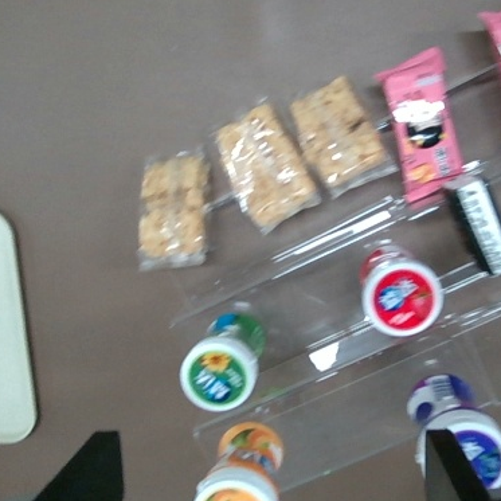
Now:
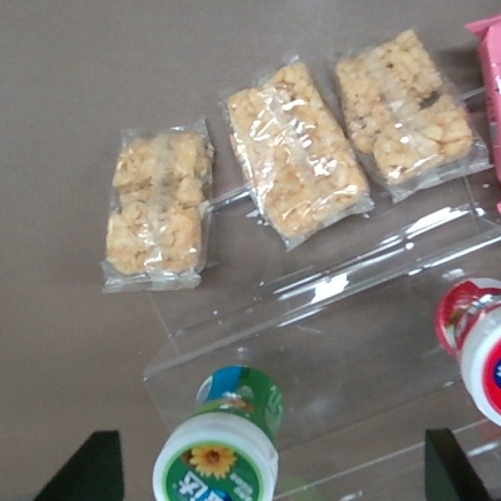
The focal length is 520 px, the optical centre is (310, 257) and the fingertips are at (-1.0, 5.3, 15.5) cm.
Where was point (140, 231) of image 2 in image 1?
[162, 228]
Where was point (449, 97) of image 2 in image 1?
[368, 123]
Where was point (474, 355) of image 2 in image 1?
[366, 290]
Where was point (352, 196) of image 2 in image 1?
[304, 196]
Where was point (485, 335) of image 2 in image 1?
[372, 278]
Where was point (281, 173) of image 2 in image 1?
[257, 182]
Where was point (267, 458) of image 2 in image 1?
[248, 360]
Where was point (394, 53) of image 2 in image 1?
[329, 94]
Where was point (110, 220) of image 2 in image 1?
[141, 221]
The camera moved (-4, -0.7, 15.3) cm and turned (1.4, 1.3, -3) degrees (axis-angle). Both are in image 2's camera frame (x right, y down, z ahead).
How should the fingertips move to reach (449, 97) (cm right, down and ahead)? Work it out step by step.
Match in image 1: (368, 123)
Lens distortion: small
With the camera's turn undone = (368, 123) rotated by (-1.4, -1.3, 3) degrees = (362, 140)
Parallax in x = 362 − 449 = -87 px
Pixels from centre = 362 − 310 = 52 px
Depth = (focal length × move right − pixels from centre × move ahead) / parallax = (520 × (-4) − 52 × 15.3) / (-87) = (-2080 − 795.6) / (-87) = -2875.6 / (-87) = 33.1 cm
Right of the camera = (x − centre x) × depth / focal length = (449 − 310) × 33.1 / 520 = 8.8 cm
Down from the camera = (y − centre y) × depth / focal length = (97 − 257) × 33.1 / 520 = -10.2 cm
Offset = (right, down, depth) − fingertips = (8.8, -10.2, 33.1) − (-1.0, 5.3, 15.5) = (9.8, -15.5, 17.6) cm
If I closed now, would that point be between the fingertips? no
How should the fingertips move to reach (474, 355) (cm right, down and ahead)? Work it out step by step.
Match in image 1: (366, 290)
Lens distortion: small
With the camera's turn undone = (366, 290) rotated by (-1.4, -1.3, 3) degrees = (352, 305)
Parallax in x = 352 − 474 = -122 px
Pixels from centre = 352 − 310 = 42 px
Depth = (focal length × move right − pixels from centre × move ahead) / parallax = (520 × (-4) − 42 × 15.3) / (-122) = (-2080 − 642.6) / (-122) = -2722.6 / (-122) = 22.3 cm
Right of the camera = (x − centre x) × depth / focal length = (474 − 310) × 22.3 / 520 = 7.0 cm
Down from the camera = (y − centre y) × depth / focal length = (355 − 257) × 22.3 / 520 = 4.2 cm
Offset = (right, down, depth) − fingertips = (7.0, 4.2, 22.3) − (-1.0, 5.3, 15.5) = (8.0, -1.1, 6.8) cm
If I closed now, would that point be between the fingertips? no
